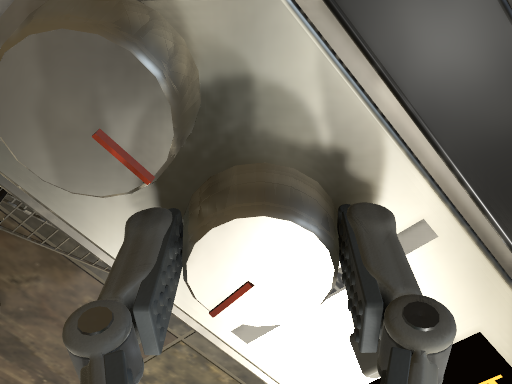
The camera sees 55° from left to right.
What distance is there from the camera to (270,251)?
0.368ft

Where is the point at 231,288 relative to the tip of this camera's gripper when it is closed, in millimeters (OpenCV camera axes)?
(-7, 9, 0)

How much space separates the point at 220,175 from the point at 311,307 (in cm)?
4.0

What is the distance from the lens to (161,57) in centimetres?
9.3

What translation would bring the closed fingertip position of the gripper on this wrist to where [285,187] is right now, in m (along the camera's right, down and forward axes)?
(0.006, -0.016, -0.005)

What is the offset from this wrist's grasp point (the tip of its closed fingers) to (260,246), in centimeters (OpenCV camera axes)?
(0.0, -0.2, -0.8)

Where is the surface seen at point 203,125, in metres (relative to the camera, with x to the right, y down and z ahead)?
(-0.013, -0.016, 0.117)

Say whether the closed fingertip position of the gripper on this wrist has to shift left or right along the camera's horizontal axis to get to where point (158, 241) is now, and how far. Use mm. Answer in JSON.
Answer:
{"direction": "left", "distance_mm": 23}

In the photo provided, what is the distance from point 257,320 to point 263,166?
0.040 metres

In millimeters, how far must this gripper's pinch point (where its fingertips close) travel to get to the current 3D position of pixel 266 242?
9

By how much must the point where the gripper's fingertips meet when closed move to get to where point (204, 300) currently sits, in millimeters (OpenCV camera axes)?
(-14, 12, 2)

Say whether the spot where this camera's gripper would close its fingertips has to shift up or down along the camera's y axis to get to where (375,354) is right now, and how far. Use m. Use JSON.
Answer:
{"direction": "down", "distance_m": 0.033}

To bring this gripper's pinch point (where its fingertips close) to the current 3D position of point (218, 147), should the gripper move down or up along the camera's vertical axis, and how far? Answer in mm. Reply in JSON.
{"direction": "up", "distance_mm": 26}

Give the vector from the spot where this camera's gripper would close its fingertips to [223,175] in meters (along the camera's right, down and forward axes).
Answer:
(-0.009, -0.019, 0.001)

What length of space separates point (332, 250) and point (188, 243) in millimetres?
33

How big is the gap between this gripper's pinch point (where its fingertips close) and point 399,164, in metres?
0.041

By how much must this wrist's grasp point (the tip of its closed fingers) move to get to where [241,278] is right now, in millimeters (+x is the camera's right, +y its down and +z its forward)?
(-4, 6, -2)

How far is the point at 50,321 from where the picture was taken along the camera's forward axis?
0.825 meters

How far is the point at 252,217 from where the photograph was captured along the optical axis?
10.7cm

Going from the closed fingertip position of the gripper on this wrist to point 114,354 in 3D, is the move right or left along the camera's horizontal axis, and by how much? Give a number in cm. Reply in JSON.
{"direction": "left", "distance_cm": 2.6}
